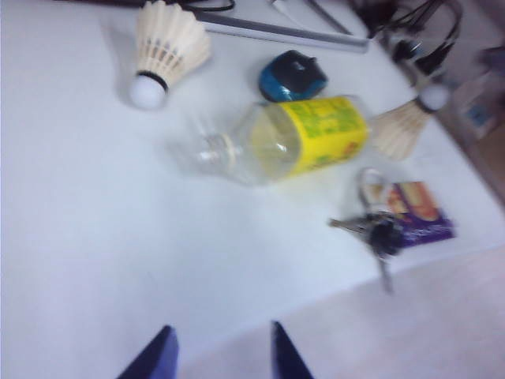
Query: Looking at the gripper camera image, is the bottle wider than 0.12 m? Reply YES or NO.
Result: NO
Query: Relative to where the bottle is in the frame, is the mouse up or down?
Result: Up
